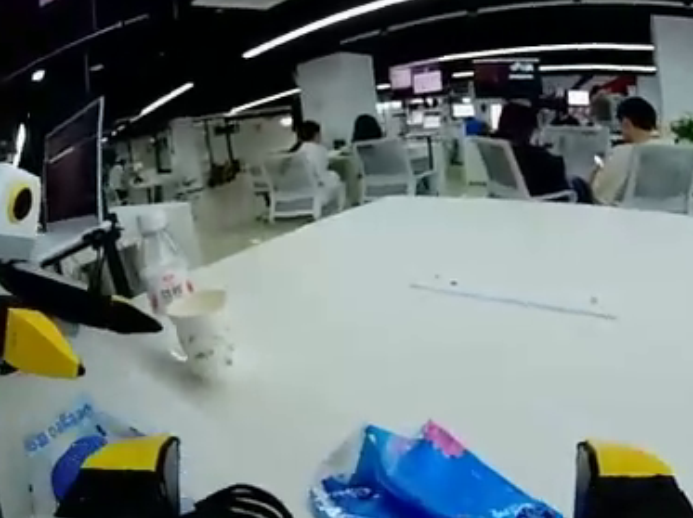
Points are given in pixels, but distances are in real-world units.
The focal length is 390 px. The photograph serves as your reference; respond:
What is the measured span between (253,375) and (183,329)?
0.088 meters

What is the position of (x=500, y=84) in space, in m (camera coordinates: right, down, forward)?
(1.303, -1.523, 2.952)

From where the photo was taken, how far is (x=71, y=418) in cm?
30.4

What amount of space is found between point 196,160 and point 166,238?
5520 millimetres

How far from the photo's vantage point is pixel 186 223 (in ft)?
6.823

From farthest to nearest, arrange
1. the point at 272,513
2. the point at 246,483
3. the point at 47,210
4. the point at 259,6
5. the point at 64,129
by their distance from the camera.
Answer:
the point at 259,6
the point at 47,210
the point at 64,129
the point at 246,483
the point at 272,513

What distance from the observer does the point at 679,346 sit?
29.0 cm

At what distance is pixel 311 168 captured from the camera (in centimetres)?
292.2

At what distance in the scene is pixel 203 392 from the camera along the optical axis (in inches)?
14.48

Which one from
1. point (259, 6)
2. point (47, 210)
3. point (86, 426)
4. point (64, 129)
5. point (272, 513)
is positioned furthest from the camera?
point (259, 6)

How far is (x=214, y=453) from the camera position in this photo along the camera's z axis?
11.04 inches

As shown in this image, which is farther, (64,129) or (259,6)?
(259,6)

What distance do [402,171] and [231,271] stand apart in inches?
95.95

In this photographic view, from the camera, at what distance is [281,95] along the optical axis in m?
5.572

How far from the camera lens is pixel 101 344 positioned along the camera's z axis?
50.3 centimetres

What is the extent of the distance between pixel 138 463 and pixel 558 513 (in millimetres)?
222

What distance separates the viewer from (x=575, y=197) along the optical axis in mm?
1876

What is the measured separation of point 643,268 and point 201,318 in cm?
60.7

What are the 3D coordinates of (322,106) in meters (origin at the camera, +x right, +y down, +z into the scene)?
(-0.383, -2.293, 5.583)

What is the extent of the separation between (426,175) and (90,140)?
276.8 cm

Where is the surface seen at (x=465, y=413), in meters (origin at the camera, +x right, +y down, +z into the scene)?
(0.096, 0.125, 0.290)

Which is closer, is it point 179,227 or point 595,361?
point 595,361

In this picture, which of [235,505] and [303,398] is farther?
[303,398]
